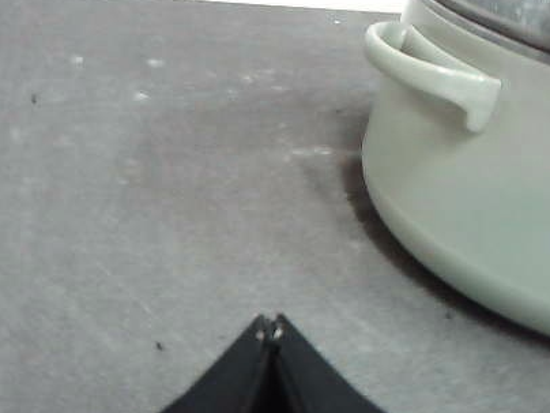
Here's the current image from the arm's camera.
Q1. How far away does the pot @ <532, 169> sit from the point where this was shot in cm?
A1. 25.5 cm.

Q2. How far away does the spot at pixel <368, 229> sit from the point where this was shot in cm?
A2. 36.9 cm.

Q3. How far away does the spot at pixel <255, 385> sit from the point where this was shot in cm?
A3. 10.1 cm.

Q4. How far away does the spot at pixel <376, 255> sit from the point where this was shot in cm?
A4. 34.8 cm.

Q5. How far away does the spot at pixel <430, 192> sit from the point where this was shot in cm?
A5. 29.5 cm.

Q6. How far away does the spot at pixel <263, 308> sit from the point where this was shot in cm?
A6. 30.1 cm.

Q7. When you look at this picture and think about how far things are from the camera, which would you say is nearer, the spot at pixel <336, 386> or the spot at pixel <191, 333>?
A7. The spot at pixel <336, 386>.

